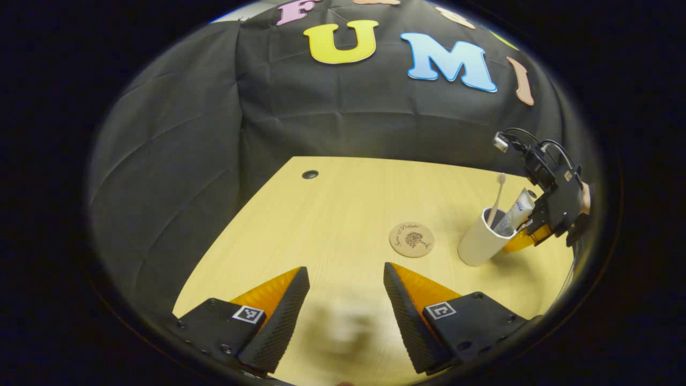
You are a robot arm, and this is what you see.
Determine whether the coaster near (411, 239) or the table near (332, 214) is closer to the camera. The coaster.
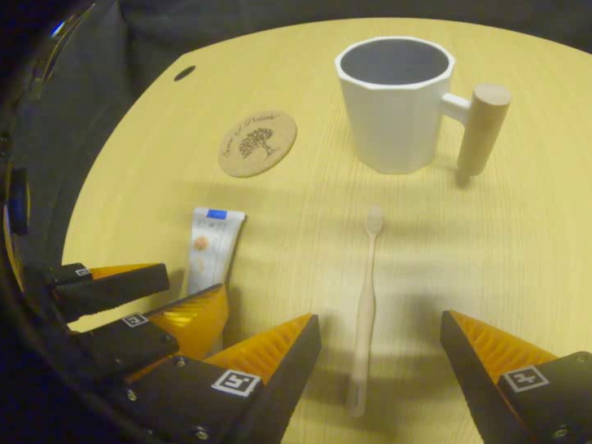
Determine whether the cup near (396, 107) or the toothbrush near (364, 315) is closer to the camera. The cup.
